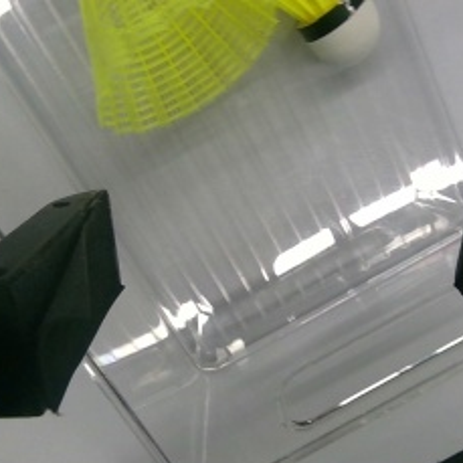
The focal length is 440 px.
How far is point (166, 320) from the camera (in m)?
0.20
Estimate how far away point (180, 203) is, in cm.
18.6
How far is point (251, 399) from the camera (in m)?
0.22
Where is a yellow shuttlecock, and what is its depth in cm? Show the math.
Location: (172, 47)
Edge pixels: (91, 66), (249, 66)
Apparent size = 249 - 91 = 158 px
Real size: about 5.8 cm
Depth = focal length * real size / apparent size = 440 * 5.8 / 158 = 16.2 cm
